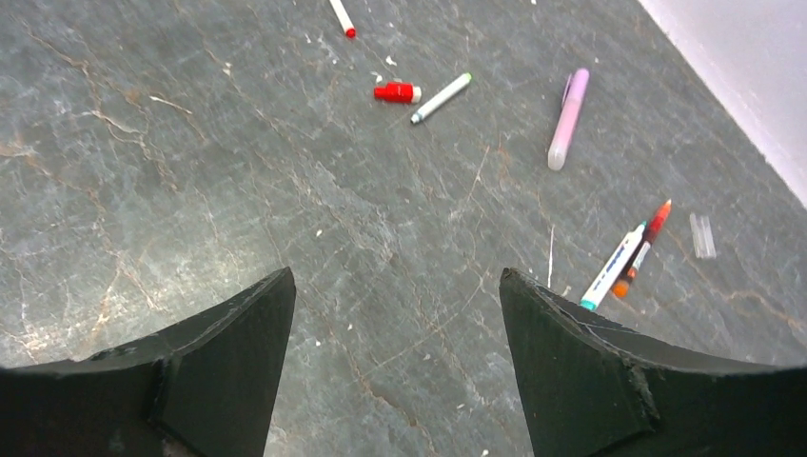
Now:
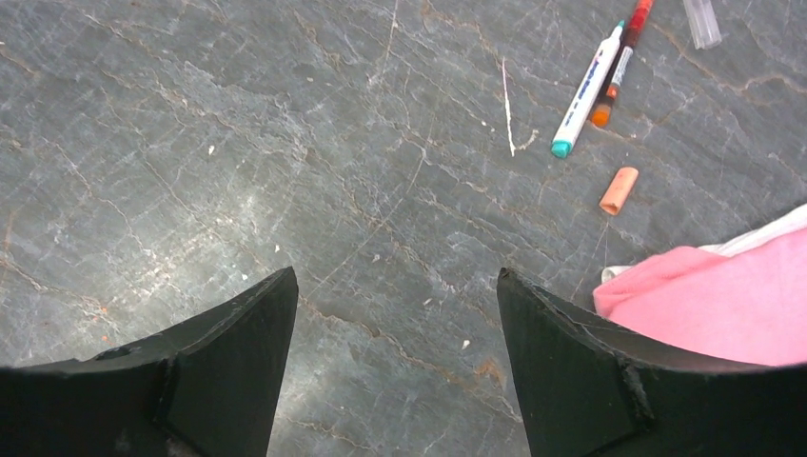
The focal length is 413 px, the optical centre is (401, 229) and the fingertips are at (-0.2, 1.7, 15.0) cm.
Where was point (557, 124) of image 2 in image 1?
[586, 286]
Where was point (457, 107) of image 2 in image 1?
[513, 252]
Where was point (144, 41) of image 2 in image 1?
[291, 138]
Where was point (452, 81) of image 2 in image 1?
[512, 231]
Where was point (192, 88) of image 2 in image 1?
[317, 182]
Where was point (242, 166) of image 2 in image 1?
[339, 252]
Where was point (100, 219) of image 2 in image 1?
[217, 263]
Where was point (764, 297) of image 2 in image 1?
out of view
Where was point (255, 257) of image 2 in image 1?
[330, 329]
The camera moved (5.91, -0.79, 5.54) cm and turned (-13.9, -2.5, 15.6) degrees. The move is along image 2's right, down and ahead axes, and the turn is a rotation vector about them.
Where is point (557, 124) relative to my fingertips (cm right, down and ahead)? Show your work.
Same point in image 1: (586, 286)
Lens distortion: small
Corrected for the turn = (586, 286) rotated by (13.9, 2.5, -15.6) degrees = (605, 130)
Shift in x = 605 - 557 = 48 px
Pixels from centre = 605 - 401 = 204 px
Depth = (focal length · move right - pixels from centre · move ahead) / shift = (413 · 5.91 - 204 · 5.54) / 48 = (2440.83 - 1130.16) / 48 = 1310.67 / 48 = 27.3 cm
Right of the camera = (x - centre x) · depth / focal length = (557 - 401) · 27.3 / 413 = 10.3 cm
Down from the camera = (y - centre y) · depth / focal length = (124 - 229) · 27.3 / 413 = -6.9 cm
From the fingertips = (right, down, depth) - fingertips = (10.3, -6.9, 27.3) - (-0.2, 1.7, 15.0) = (10.5, -8.6, 12.3) cm
Is that point where the fingertips would close? no
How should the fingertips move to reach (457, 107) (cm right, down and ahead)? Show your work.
Same point in image 1: (513, 252)
Lens distortion: small
Corrected for the turn = (513, 252) rotated by (13.9, 2.5, -15.6) degrees = (524, 117)
Shift in x = 524 - 457 = 67 px
Pixels from centre = 524 - 401 = 123 px
Depth = (focal length · move right - pixels from centre · move ahead) / shift = (413 · 5.91 - 123 · 5.54) / 67 = (2440.83 - 681.42) / 67 = 1759.41 / 67 = 26.3 cm
Right of the camera = (x - centre x) · depth / focal length = (457 - 401) · 26.3 / 413 = 3.6 cm
Down from the camera = (y - centre y) · depth / focal length = (107 - 229) · 26.3 / 413 = -7.8 cm
From the fingertips = (right, down, depth) - fingertips = (3.6, -7.8, 26.3) - (-0.2, 1.7, 15.0) = (3.8, -9.5, 11.3) cm
Is that point where the fingertips would close? no
